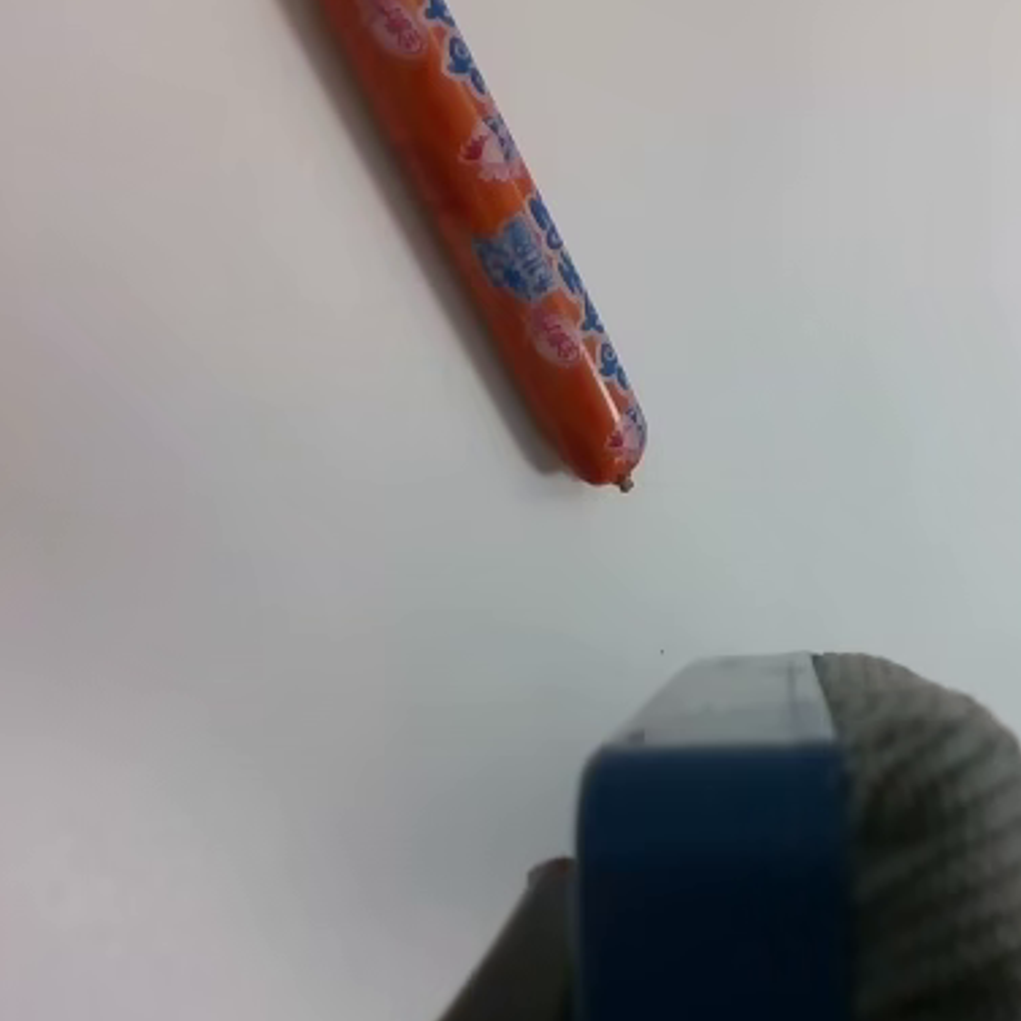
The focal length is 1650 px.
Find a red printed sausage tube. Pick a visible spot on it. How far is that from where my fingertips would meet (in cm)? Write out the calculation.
Where the fingertips would meet: pixel (790, 977), depth ~ 12.0 cm
Red printed sausage tube: pixel (486, 215), depth ~ 44.9 cm
Forward = object depth - fingertip depth = 44.9 - 12.0 = 32.9 cm
Right of the fingertips ~ -7.2 cm
Down from the fingertips ~ -13.0 cm
Total distance = sqrt(forward**2 + right**2 + down**2) = sqrt(32.9**2 + (-7.2)**2 + (-13.0)**2) = 36.1 cm
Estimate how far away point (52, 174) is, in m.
0.38
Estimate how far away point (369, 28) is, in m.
0.42
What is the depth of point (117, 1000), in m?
0.39
